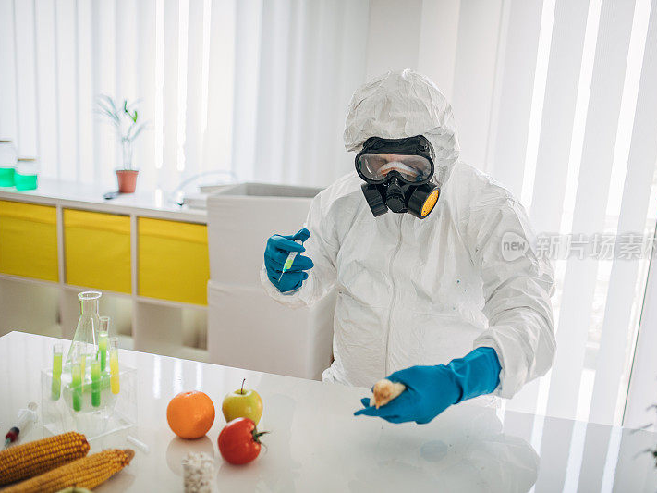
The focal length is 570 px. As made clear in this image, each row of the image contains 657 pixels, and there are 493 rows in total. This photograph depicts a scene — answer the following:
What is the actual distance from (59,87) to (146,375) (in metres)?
2.51

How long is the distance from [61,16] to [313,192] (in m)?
1.87

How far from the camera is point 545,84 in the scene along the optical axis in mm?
2338

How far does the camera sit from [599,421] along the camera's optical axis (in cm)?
241

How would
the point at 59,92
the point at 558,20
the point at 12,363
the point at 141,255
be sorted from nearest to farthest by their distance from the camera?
1. the point at 12,363
2. the point at 558,20
3. the point at 141,255
4. the point at 59,92

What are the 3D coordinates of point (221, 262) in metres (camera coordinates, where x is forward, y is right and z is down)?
(2.40, -0.45, 0.07)

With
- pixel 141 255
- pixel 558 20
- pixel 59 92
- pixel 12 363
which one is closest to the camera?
pixel 12 363

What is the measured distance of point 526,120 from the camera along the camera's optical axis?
7.87 ft

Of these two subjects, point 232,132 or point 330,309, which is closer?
point 330,309

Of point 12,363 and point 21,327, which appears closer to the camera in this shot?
point 12,363

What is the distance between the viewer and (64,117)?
3305mm

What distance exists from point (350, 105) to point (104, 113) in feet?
7.30

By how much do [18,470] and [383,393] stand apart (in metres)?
0.63

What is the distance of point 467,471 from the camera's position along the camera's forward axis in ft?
3.51

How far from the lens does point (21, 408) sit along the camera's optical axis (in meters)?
1.21

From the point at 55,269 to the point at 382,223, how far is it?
82.8 inches

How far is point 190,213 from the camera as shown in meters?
2.62

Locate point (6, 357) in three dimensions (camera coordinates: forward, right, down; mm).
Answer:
(1431, -798, 275)

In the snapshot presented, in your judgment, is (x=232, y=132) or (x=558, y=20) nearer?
(x=558, y=20)

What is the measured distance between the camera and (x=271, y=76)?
288cm

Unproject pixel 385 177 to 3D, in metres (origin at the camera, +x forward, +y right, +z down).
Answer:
(1.40, 0.14, -0.17)

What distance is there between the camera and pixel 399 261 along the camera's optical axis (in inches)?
58.3

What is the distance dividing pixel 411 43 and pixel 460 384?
6.62 ft
